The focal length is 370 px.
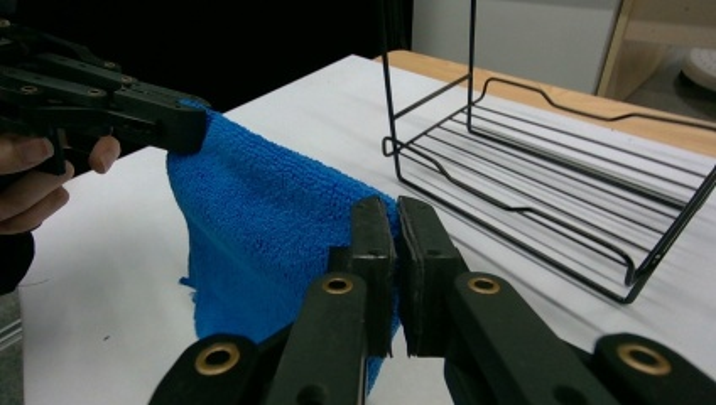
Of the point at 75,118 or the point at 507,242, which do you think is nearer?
the point at 75,118

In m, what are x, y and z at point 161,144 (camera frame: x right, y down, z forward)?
(-0.096, -0.028, 0.179)

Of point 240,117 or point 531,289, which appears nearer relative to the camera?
point 531,289

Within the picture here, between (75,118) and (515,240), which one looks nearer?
(75,118)

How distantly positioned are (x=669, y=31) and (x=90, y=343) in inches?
60.42

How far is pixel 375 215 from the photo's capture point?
0.319 feet

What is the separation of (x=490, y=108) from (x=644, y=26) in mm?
1120

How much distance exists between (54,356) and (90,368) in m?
0.035

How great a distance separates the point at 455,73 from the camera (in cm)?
54.6

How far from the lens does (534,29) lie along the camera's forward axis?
4.407 ft

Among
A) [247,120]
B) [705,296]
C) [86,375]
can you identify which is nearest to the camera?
[705,296]

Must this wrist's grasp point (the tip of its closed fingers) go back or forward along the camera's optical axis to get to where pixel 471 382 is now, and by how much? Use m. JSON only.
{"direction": "back", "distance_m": 0.049}

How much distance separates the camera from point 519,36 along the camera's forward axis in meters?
1.397

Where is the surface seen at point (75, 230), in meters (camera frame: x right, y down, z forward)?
(-0.280, 0.028, 0.362)

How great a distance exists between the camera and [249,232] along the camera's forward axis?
15.4cm

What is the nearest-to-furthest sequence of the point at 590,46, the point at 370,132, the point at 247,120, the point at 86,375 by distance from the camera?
the point at 86,375 < the point at 370,132 < the point at 247,120 < the point at 590,46

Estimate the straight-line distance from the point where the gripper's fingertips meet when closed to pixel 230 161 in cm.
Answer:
9.1

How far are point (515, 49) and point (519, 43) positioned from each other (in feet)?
0.090

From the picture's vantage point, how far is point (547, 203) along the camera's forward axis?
0.293m

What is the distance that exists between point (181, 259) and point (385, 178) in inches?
7.65

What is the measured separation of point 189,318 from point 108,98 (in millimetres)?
160

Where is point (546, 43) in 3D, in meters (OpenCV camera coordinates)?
(0.692, -0.583, 1.335)

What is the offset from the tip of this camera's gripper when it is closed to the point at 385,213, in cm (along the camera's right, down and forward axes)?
(-0.1, -0.3, -0.9)

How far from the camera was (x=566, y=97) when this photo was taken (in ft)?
1.470

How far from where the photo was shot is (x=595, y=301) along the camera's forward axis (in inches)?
8.89

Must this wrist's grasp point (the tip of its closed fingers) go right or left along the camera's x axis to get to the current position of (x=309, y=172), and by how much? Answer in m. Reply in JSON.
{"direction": "left", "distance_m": 0.026}

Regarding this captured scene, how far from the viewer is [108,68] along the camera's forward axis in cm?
19.5
